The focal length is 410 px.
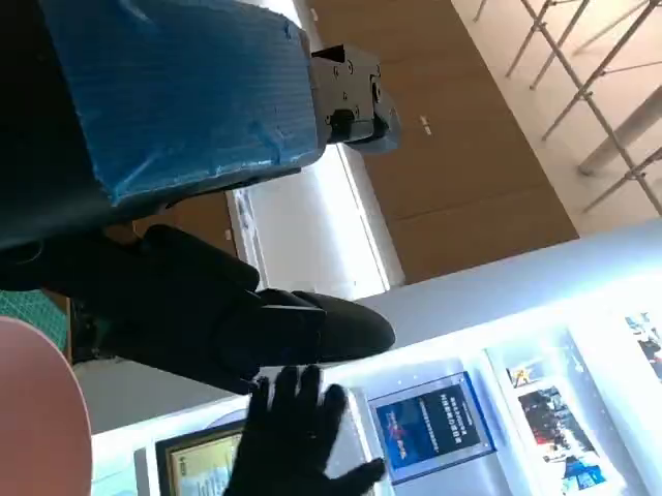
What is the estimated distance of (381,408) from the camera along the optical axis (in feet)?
3.550

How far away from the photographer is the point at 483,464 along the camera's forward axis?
3.383 ft

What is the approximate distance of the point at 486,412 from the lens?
1070 mm

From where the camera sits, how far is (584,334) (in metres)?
1.135

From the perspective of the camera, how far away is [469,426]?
1057mm

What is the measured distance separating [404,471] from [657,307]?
0.844m

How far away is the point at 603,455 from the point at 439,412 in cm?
41.8

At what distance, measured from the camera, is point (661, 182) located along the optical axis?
218.0 centimetres

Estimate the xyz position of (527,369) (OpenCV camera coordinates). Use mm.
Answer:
(540, 325, 1102)

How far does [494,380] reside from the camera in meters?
1.096

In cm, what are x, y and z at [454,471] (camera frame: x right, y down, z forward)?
(31.8, 56.4, 102.5)

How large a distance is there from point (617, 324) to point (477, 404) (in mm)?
461

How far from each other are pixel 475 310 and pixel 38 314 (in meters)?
0.943

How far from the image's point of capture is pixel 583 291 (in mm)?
1073

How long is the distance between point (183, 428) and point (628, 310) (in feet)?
4.143

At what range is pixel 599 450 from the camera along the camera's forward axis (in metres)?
1.024

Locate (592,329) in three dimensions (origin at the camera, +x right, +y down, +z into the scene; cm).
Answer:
(74.1, 22.2, 113.5)

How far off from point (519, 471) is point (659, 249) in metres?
0.719
